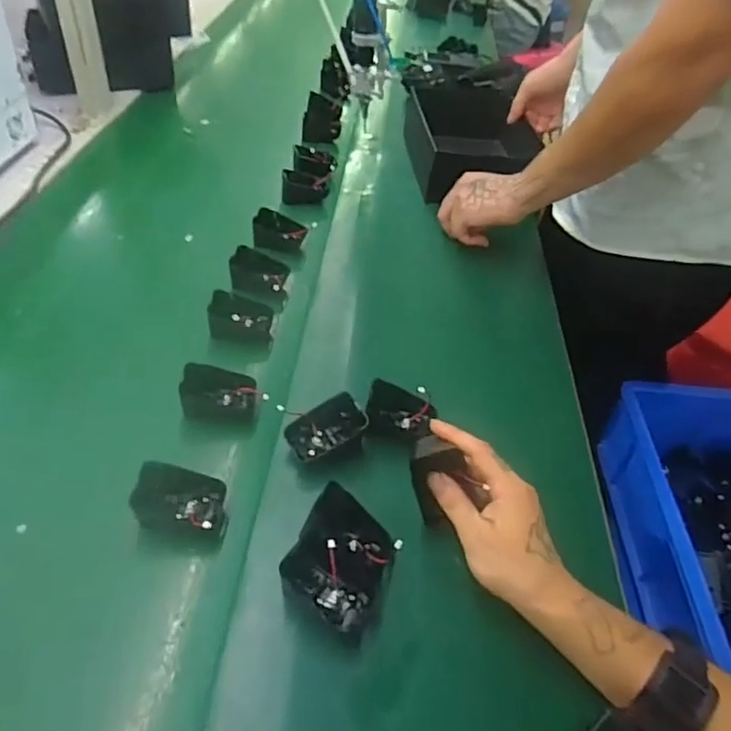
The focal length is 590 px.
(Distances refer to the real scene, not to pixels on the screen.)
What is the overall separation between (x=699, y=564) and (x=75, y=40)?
1087 millimetres

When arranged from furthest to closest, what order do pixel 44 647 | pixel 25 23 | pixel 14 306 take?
1. pixel 25 23
2. pixel 14 306
3. pixel 44 647

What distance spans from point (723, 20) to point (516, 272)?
0.368m

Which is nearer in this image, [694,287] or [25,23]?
[694,287]

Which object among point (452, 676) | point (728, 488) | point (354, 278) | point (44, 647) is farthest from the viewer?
point (728, 488)

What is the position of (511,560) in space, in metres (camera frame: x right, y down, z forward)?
(0.103, 0.136, 0.435)

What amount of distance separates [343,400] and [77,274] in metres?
0.377

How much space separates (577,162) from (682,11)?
17.1 cm

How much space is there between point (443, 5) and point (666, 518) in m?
1.411

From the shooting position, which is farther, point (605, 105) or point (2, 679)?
point (605, 105)

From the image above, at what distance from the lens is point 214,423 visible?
55.5 centimetres

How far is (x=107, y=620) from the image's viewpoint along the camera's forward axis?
1.686ft

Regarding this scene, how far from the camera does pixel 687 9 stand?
455 mm

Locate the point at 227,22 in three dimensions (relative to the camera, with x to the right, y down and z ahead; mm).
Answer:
(-340, -850, 1391)

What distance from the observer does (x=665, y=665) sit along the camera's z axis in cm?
39.8

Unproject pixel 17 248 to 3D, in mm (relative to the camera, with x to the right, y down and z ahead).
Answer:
(-414, -142, 695)

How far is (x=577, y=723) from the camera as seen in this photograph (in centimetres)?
41.3

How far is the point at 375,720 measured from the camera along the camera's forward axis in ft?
1.346

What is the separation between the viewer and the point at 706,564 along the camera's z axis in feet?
2.186

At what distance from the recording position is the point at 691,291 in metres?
0.755

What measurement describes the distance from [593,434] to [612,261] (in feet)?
0.901

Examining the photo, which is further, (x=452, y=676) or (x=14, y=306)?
(x=14, y=306)

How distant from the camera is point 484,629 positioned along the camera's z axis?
0.460 meters
